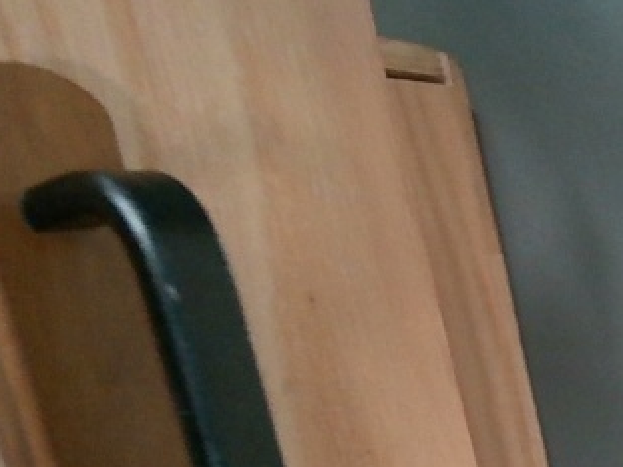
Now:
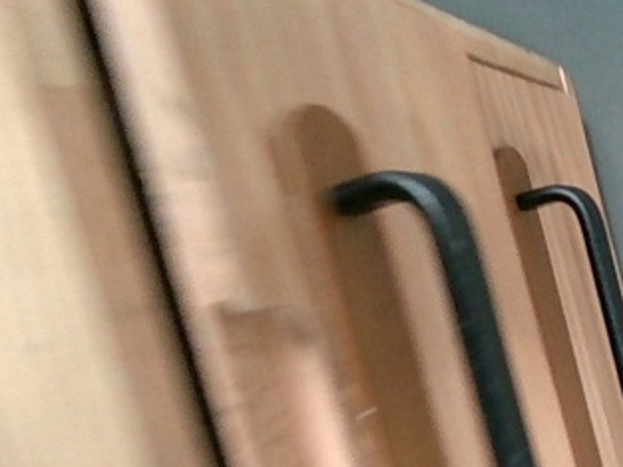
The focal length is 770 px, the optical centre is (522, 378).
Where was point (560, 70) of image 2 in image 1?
[441, 56]
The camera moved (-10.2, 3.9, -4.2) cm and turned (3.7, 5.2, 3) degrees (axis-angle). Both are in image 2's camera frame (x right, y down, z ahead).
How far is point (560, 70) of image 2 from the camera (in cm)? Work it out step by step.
Same point in image 1: (441, 56)
Lens distortion: small
Corrected for the turn = (441, 56) rotated by (-3.7, -5.2, -3) degrees = (357, 115)
Parallax in x = 357 − 560 = -203 px
Pixels from centre = 357 − 522 = -165 px
Depth = (focal length × move right − pixels from centre × move ahead) ÷ parallax = (770 × (-10.2) − (-165) × (-4.2)) ÷ (-203) = (-7854 − 693) ÷ (-203) = -8547 ÷ (-203) = 42.1 cm
